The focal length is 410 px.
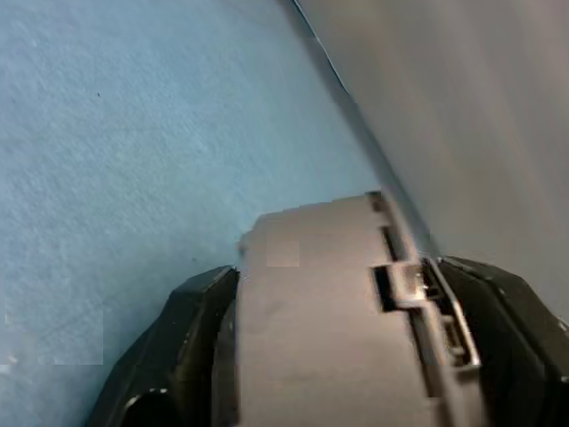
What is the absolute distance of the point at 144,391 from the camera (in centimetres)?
6.5

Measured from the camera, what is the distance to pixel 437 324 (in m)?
0.07

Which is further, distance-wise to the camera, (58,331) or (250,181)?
(250,181)

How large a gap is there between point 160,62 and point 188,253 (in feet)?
0.27

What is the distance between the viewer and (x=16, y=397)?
6.7 centimetres

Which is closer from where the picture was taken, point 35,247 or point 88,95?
point 35,247

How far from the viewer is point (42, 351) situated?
0.07 m

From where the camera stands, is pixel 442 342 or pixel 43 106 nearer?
pixel 442 342

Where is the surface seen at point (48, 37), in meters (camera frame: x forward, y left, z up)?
(0.113, 0.065, 0.049)

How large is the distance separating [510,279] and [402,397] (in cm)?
3.4

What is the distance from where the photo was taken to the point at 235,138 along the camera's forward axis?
173 millimetres

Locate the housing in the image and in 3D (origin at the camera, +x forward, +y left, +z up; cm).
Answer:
(320, 310), at (6.9, -0.6, -1.7)

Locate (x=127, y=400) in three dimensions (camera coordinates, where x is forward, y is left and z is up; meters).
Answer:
(0.065, 0.026, -0.031)

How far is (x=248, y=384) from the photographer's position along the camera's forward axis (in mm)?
64

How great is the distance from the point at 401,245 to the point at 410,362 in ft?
0.08

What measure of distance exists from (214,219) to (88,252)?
1.92 inches

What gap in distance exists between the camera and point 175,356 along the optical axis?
69 mm

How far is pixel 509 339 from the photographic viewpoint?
66mm
